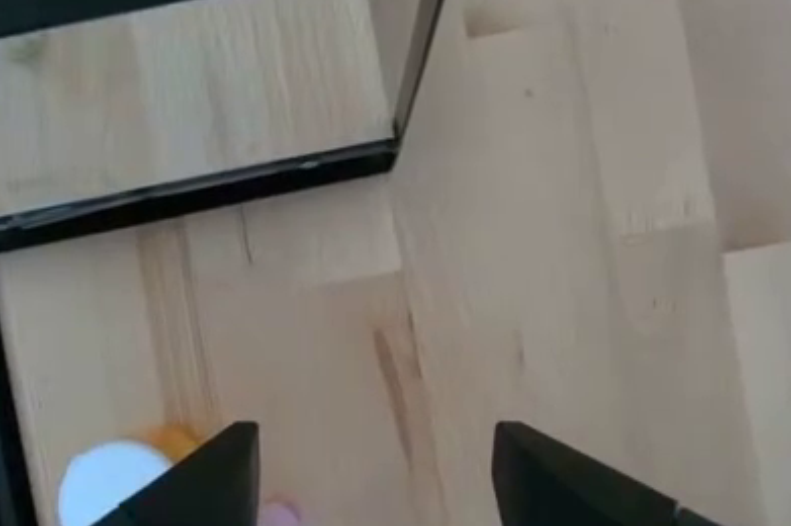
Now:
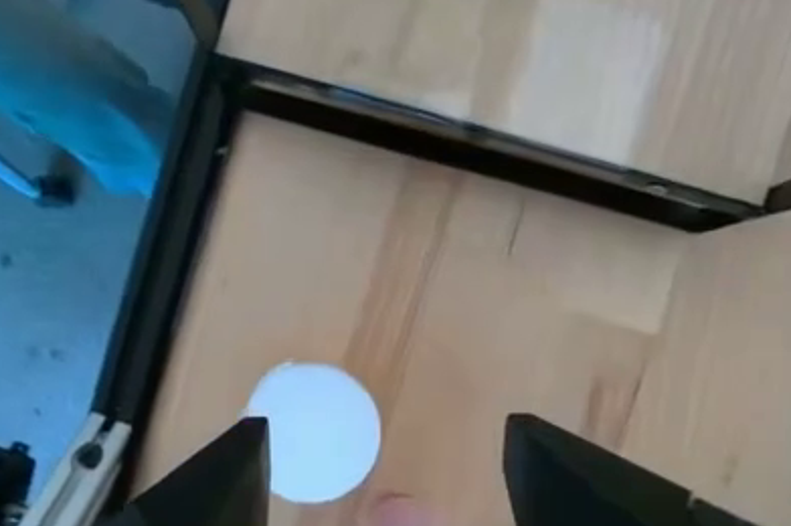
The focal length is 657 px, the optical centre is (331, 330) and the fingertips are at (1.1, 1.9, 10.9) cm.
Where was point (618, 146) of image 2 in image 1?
[257, 147]
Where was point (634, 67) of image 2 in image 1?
[236, 79]
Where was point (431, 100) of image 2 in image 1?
[90, 189]
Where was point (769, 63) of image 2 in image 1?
[340, 22]
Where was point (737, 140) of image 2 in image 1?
[346, 92]
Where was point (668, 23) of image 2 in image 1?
[243, 30]
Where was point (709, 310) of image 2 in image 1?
[433, 227]
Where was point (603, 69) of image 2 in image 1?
[214, 89]
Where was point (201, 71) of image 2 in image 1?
out of view
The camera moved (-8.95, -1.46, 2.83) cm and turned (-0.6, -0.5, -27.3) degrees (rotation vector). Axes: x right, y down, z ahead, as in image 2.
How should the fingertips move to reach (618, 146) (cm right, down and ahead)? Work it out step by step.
Match in image 1: (257, 147)
Lens distortion: small
Without the rotation = (257, 147) rotated by (0.6, 0.5, 27.3) degrees = (356, 128)
Parallax in x = 356 - 618 = -262 px
Pixels from centre = 356 - 331 = 25 px
Depth = (focal length * move right - pixels from centre * move ahead) / parallax = (657 * (-8.95) - 25 * 2.83) / (-262) = (-5880.15 - 70.75) / (-262) = -5950.9 / (-262) = 22.7 cm
Right of the camera = (x - centre x) * depth / focal length = (618 - 331) * 22.7 / 657 = 9.9 cm
Down from the camera = (y - centre y) * depth / focal length = (146 - 330) * 22.7 / 657 = -6.4 cm
Offset = (right, down, depth) - fingertips = (9.9, -6.4, 22.7) - (1.1, 1.9, 10.9) = (8.8, -8.3, 11.8) cm
Between the fingers? no
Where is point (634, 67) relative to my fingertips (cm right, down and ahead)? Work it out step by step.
Match in image 1: (236, 79)
Lens distortion: small
Without the rotation = (236, 79) rotated by (0.6, 0.5, 27.3) degrees = (369, 57)
Parallax in x = 369 - 634 = -265 px
Pixels from centre = 369 - 331 = 38 px
Depth = (focal length * move right - pixels from centre * move ahead) / parallax = (657 * (-8.95) - 38 * 2.83) / (-265) = (-5880.15 - 107.54) / (-265) = -5987.69 / (-265) = 22.6 cm
Right of the camera = (x - centre x) * depth / focal length = (634 - 331) * 22.6 / 657 = 10.4 cm
Down from the camera = (y - centre y) * depth / focal length = (67 - 330) * 22.6 / 657 = -9.0 cm
Offset = (right, down, depth) - fingertips = (10.4, -9.0, 22.6) - (1.1, 1.9, 10.9) = (9.3, -10.9, 11.7) cm
Between the fingers? no
